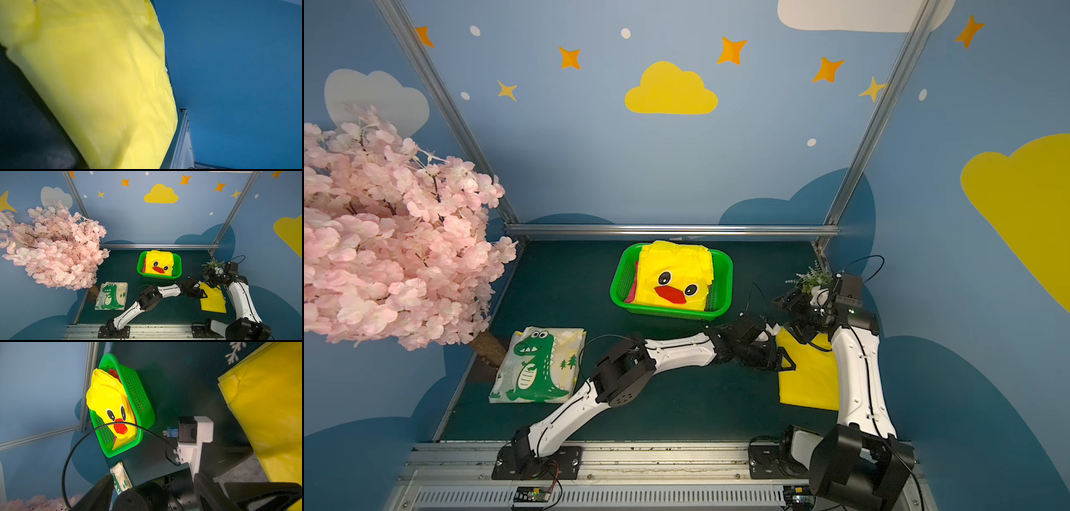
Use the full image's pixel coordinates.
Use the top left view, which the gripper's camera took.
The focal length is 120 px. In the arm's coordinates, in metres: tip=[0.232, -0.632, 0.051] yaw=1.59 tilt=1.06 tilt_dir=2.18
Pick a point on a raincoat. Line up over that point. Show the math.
Raincoat: at (98, 83)
Spot straight below the gripper: (108, 158)
Offset right in the picture ≈ -0.016 m
Offset up in the picture ≈ 0.062 m
Picture right, in the arm's axes = (cos(yaw), sin(yaw)) = (cos(1.59), sin(1.59)) = (-0.019, 1.000)
Picture up, in the arm's axes = (-sin(yaw), cos(yaw)) = (-1.000, -0.019)
Move = offset right * picture right + offset up * picture up = -0.016 * (-0.019, 1.000) + 0.062 * (-1.000, -0.019) = (-0.062, -0.017) m
New position = tip + move = (0.232, -0.632) + (-0.062, -0.017) = (0.170, -0.649) m
Distance to move = sqrt((-0.062)^2 + (-0.017)^2) = 0.064 m
Already lined up (within 0.02 m)? 0.064 >= 0.02, so no
